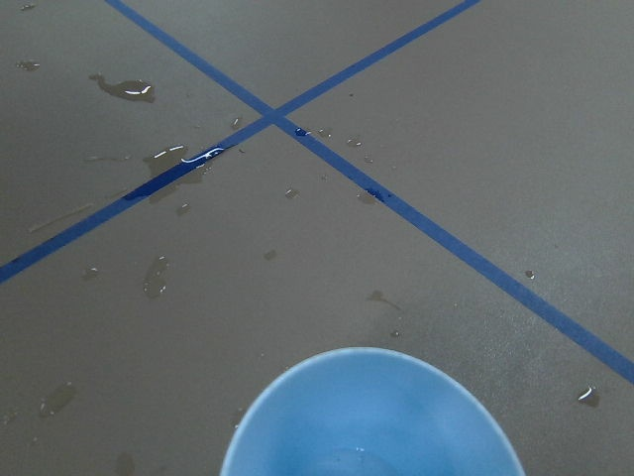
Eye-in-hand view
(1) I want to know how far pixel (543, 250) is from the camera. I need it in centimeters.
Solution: Maybe 25.2 centimeters.
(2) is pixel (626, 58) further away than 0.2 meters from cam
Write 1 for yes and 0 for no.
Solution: 1
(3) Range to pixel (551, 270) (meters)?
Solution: I'd estimate 0.245 meters.
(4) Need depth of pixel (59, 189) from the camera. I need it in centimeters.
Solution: Roughly 27.3 centimeters from the viewpoint.
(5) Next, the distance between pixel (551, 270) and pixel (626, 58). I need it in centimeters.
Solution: Just about 23.2 centimeters.
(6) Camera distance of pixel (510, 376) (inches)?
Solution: 8.3 inches.
